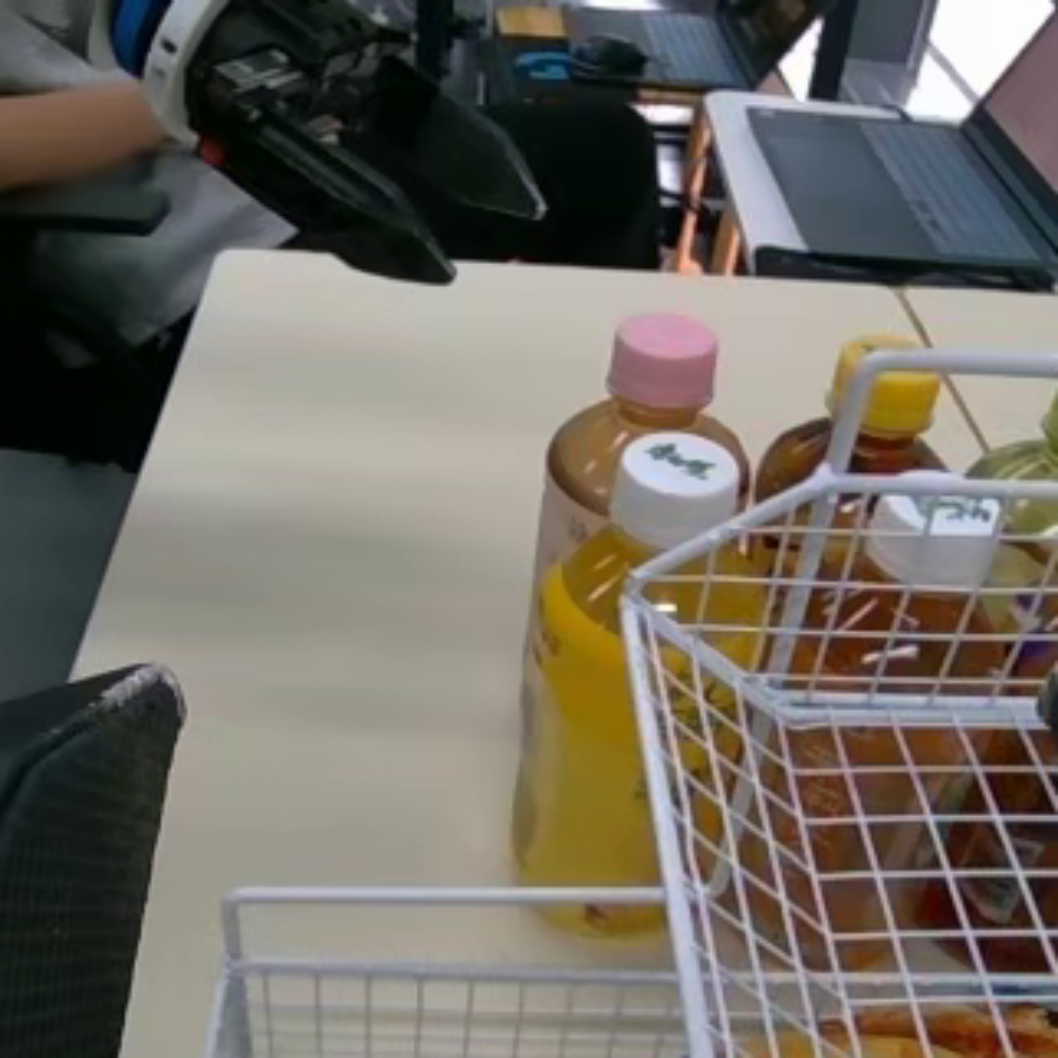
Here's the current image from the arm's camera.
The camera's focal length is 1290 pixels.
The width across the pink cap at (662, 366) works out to 2.5 cm.
